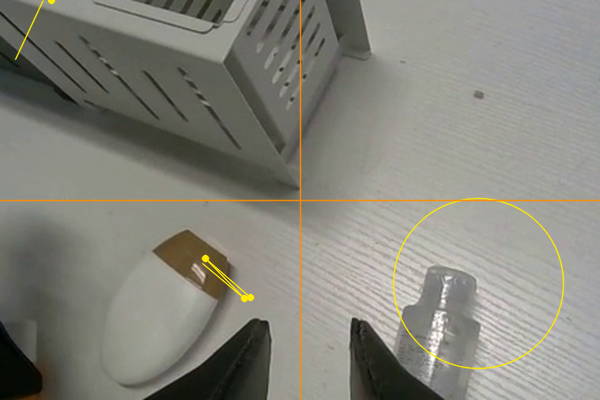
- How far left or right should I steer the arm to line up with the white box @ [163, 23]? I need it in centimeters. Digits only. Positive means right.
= -6.9
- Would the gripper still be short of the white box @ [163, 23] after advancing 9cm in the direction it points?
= yes
